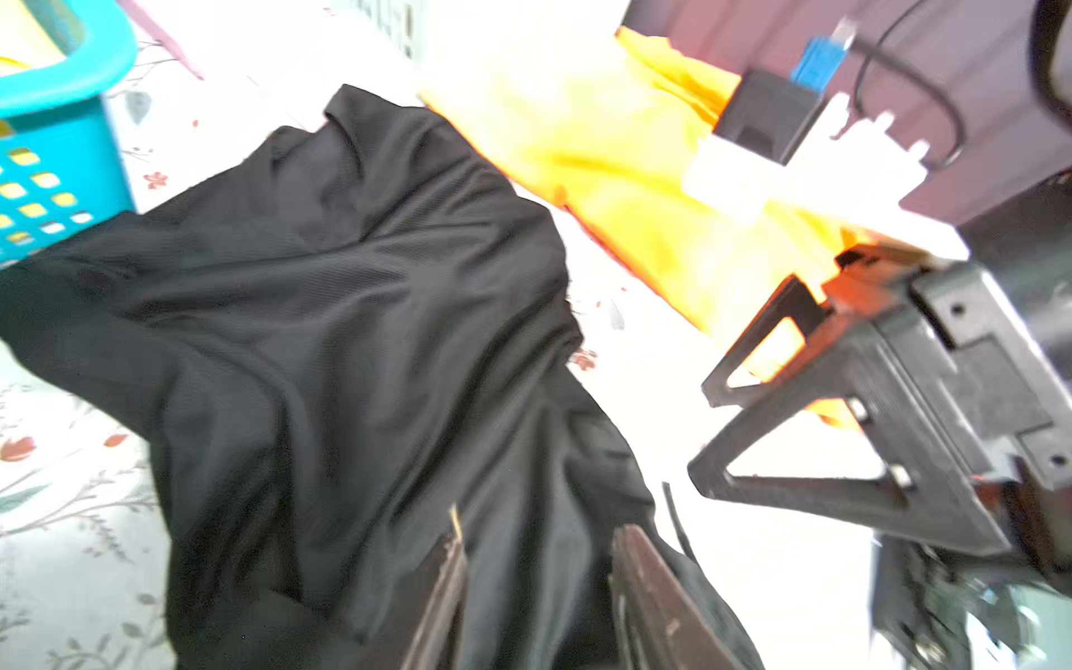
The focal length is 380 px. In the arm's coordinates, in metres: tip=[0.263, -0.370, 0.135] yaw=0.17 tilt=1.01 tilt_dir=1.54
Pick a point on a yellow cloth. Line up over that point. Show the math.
Yellow cloth: pixel (593, 129)
Going straight down, the gripper lands at: (470, 552)
Gap right in the picture ≈ 0.090 m
Gap up in the picture ≈ 0.340 m
Picture right, in the arm's axes = (cos(yaw), sin(yaw)) = (cos(0.17), sin(0.17)) = (0.986, 0.169)
Picture up, in the arm's axes = (-sin(yaw), cos(yaw)) = (-0.169, 0.986)
Move = gap right × picture right + gap up × picture up = 0.090 × (0.986, 0.169) + 0.340 × (-0.169, 0.986) = (0.031, 0.350) m
Goal = tip + move = (0.263, -0.370) + (0.031, 0.350) = (0.294, -0.020) m
Distance to move = √(0.031² + 0.350²) = 0.351 m
Lined up already (within 0.02 m)? 0.351 ≥ 0.02, so no
